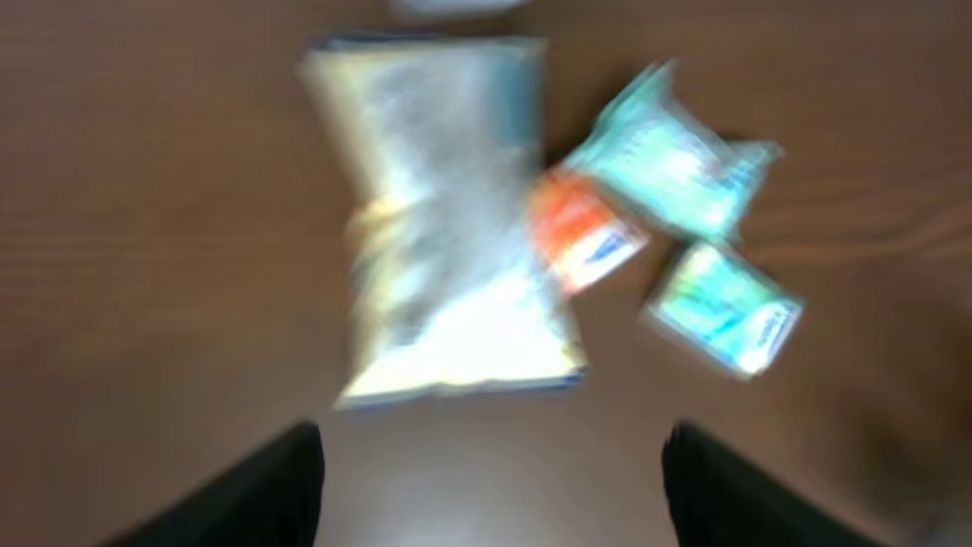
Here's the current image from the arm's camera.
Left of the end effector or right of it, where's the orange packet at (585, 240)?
right
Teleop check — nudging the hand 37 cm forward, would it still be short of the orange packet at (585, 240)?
no
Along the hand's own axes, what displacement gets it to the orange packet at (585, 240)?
5.6 cm right, 3.8 cm down, 19.9 cm forward
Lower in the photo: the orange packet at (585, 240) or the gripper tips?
the gripper tips
